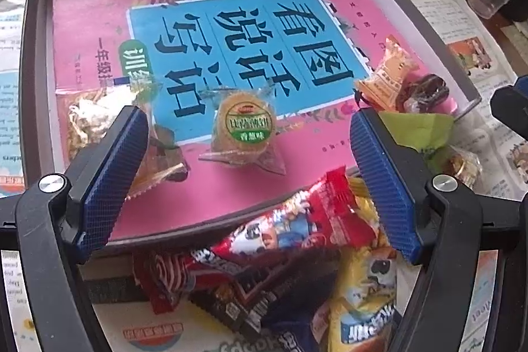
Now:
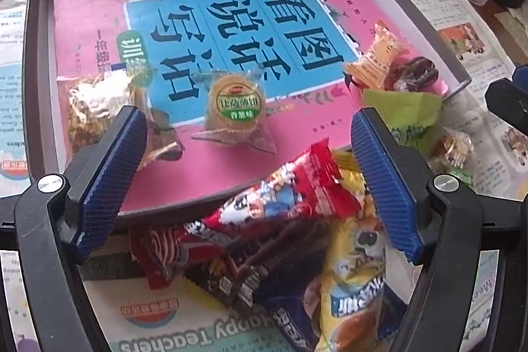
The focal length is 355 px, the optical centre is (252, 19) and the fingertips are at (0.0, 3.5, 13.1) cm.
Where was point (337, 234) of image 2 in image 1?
[350, 262]
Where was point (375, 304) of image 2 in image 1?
[385, 331]
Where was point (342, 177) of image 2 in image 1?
[358, 206]
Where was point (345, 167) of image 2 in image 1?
[360, 194]
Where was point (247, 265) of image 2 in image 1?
[256, 291]
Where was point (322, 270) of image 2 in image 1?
[332, 296]
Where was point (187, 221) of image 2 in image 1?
[195, 248]
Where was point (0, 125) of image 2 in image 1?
out of view
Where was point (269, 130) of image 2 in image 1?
[278, 150]
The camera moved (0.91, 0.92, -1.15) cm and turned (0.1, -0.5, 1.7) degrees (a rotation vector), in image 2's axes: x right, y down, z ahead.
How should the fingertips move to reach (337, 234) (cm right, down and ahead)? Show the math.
In image 1: (350, 262)
Lens distortion: too large to triangulate
Depth ≈ 13.7 cm
Right of the camera ≈ 3.9 cm
Down from the camera ≈ 9.8 cm
From the fingertips = (right, down, depth) - fingertips = (3.9, 9.8, 13.7) - (0.0, 3.5, 13.1) = (3.9, 6.3, 0.6) cm
Between the fingers? no
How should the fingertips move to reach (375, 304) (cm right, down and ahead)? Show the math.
In image 1: (385, 331)
Lens distortion: too large to triangulate
Depth ≈ 11.3 cm
Right of the camera ≈ 5.5 cm
Down from the camera ≈ 12.7 cm
From the fingertips = (right, down, depth) - fingertips = (5.5, 12.7, 11.3) - (0.0, 3.5, 13.1) = (5.5, 9.2, -1.8) cm
Between the fingers? no
